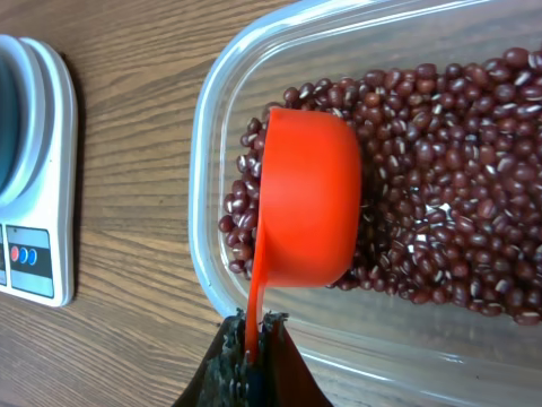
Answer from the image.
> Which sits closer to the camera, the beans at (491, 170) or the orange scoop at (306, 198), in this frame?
The orange scoop, by the look of it.
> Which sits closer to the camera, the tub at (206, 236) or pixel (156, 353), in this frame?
The tub at (206, 236), by the look of it.
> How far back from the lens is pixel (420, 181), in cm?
14.6 centimeters or so.
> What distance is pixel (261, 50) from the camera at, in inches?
About 5.1 inches from the camera.
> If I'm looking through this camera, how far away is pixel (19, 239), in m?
I'd say 0.298 meters.
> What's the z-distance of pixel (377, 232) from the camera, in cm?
It's about 15.5 centimeters away.
